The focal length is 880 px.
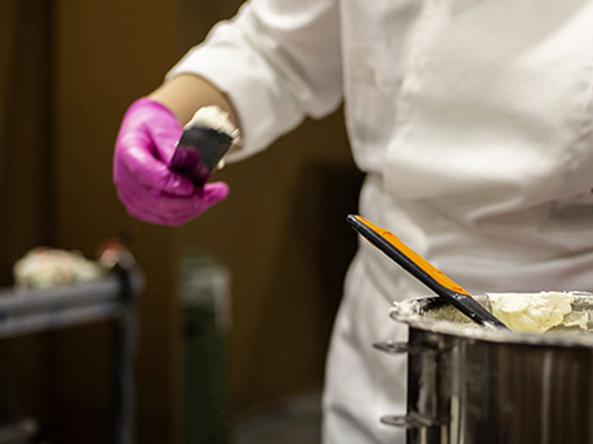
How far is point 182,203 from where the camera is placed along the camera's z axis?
110 cm

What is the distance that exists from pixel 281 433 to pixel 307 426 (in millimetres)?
185

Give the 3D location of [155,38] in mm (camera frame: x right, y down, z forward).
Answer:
(-600, -784, 3807)

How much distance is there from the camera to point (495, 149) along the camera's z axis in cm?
108

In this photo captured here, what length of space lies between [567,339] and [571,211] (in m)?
0.66

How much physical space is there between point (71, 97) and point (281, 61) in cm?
279

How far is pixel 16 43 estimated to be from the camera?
12.6 ft

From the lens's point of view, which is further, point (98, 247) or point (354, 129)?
point (98, 247)

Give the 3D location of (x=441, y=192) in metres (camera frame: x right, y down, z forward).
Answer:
(0.18, -0.04, 1.11)

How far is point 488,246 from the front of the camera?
1132mm

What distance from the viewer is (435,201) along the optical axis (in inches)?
45.2

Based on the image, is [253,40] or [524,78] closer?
[524,78]

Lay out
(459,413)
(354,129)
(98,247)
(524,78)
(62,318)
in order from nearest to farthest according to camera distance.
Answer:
(459,413) < (524,78) < (354,129) < (62,318) < (98,247)

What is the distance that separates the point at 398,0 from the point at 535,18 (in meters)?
0.19

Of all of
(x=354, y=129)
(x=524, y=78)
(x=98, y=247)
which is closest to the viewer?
(x=524, y=78)

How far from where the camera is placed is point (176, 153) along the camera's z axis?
1.00 meters

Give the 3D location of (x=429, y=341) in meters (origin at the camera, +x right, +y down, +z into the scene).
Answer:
(0.08, 0.08, 0.55)

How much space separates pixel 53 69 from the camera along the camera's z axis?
4.04m

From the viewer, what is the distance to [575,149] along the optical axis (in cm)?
103

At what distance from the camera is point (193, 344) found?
156 inches

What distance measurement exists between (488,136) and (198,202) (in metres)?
0.37

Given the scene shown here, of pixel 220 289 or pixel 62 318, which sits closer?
pixel 62 318

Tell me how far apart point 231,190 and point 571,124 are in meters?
3.58
